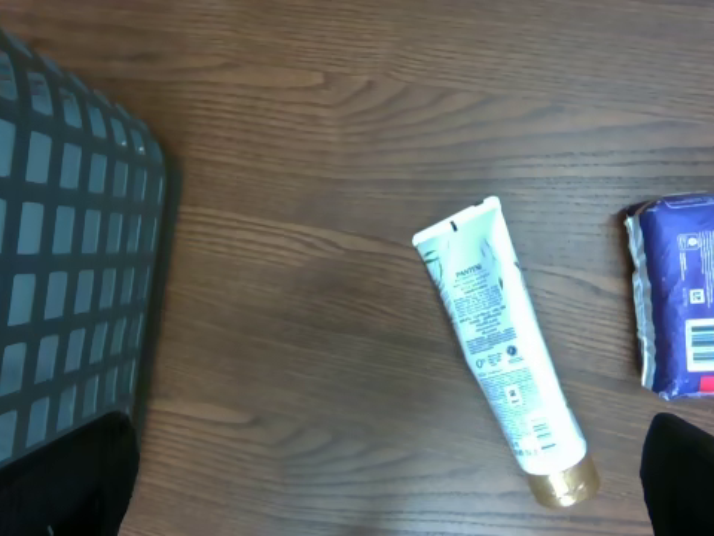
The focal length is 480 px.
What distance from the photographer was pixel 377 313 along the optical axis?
38.5 centimetres

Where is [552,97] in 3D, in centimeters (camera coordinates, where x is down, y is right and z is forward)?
(-12.8, 14.7, 35.5)

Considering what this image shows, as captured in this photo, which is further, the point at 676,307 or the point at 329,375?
the point at 329,375

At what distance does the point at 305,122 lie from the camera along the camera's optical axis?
0.393 m

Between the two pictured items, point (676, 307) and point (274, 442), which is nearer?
point (676, 307)

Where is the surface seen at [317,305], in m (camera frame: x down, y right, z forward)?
(0.031, -0.031, 0.394)

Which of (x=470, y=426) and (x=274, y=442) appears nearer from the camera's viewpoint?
(x=470, y=426)

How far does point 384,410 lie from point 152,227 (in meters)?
0.226

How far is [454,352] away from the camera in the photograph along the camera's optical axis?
0.373 metres

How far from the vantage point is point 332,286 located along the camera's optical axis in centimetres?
39.2

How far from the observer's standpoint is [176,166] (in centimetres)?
41.6

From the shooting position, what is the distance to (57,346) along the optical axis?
11.09 inches

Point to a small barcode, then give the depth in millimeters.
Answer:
(702, 343), 288 millimeters

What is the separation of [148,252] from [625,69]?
379 millimetres

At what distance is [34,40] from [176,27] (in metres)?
0.135

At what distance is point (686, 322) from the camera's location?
0.290 metres

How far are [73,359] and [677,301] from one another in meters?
0.373

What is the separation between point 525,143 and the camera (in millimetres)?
360
